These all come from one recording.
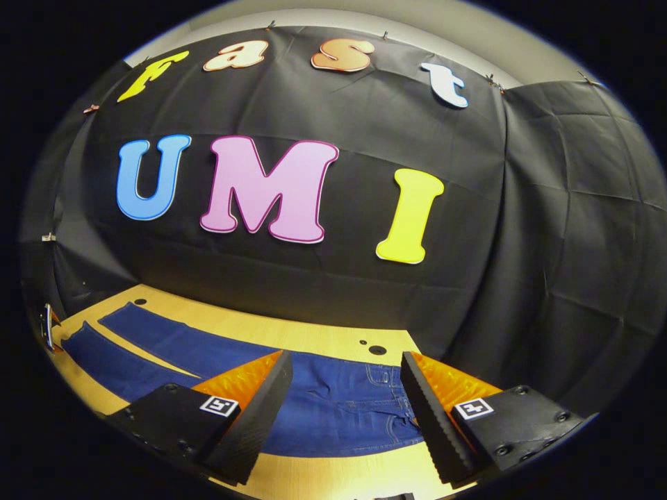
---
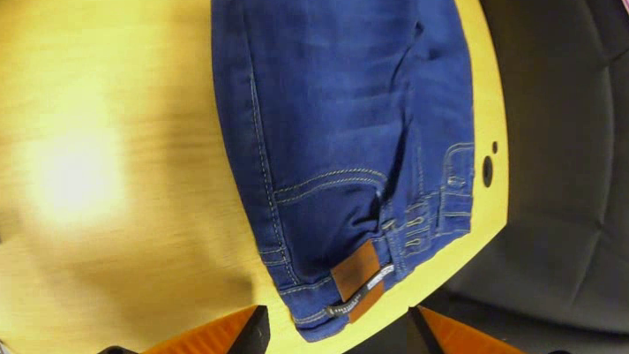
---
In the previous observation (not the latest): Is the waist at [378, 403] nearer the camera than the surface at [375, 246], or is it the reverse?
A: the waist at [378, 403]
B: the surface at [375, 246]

A

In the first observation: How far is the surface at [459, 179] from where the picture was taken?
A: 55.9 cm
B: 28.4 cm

A

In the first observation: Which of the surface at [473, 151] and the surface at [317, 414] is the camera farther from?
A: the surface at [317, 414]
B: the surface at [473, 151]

B

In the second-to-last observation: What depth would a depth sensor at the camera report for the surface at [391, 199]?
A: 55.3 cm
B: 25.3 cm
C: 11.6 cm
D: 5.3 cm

A

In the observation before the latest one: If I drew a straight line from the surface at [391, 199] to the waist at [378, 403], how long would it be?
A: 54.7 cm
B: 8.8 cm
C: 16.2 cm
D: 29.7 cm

A

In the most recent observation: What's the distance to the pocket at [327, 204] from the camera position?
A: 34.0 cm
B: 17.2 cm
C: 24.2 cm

B

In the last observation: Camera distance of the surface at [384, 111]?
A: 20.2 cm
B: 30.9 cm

A

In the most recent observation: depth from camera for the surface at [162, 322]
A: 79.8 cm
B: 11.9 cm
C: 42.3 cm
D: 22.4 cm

B

